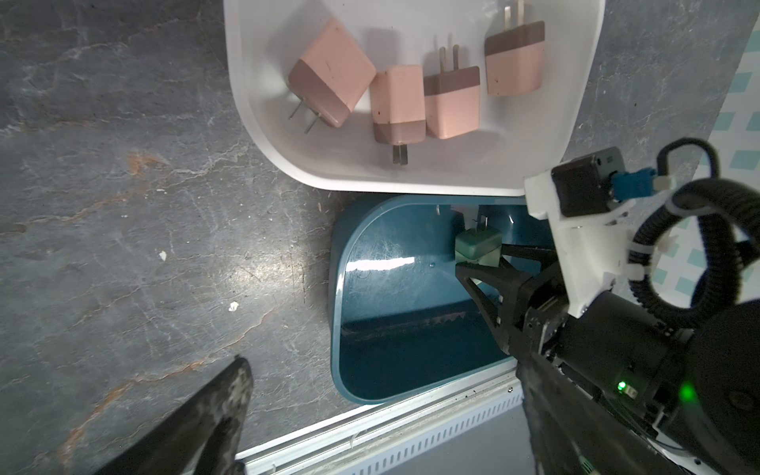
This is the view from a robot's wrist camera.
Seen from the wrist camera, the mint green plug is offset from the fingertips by 9.0cm right.
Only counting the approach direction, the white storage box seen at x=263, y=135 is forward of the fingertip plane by 7.1cm.
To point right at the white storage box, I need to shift 5.7cm left and 6.9cm up.
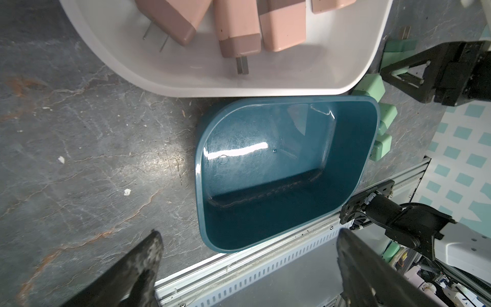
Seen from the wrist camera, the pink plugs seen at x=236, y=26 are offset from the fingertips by 0.9cm left.
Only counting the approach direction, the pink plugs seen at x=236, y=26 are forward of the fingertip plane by 10.4cm.
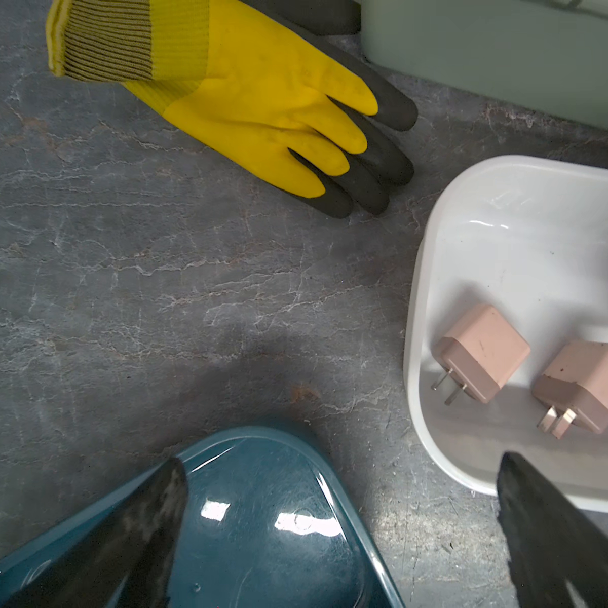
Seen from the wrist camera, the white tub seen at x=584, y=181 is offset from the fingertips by 13.1cm right.
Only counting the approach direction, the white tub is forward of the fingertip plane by 12.3cm.
